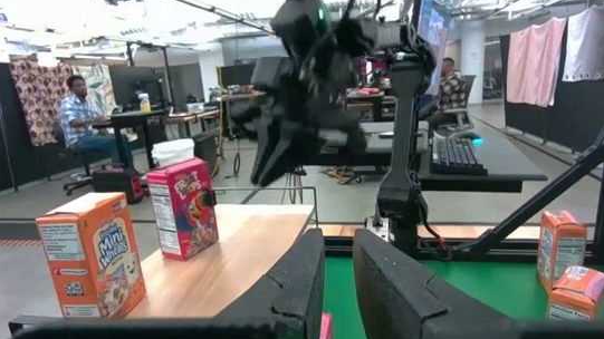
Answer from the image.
- depth of the spot at (229,91)
(Unit: centimeters)
= 549
- Give an estimate of the distance between the spot at (229,91) and the spot at (547,70). (Unit: centimeters)
= 427
- How far does the camera sit from the spot at (331,176), in centimeters?
= 421
- Judge whether the spot at (595,114) lies more than 700 centimetres away from the camera.
= No.
- Which is closest to the camera between the spot at (199,44) and the spot at (430,157)?
= spot at (430,157)
- Work out how far the spot at (61,76) is from the camera's viewpoint. (Unit: centimeters)
= 524
- the depth at the spot at (547,70), in centimeters?
= 447
- What distance is there between the spot at (199,44) and the spot at (61,76), in centimeters?
= 202
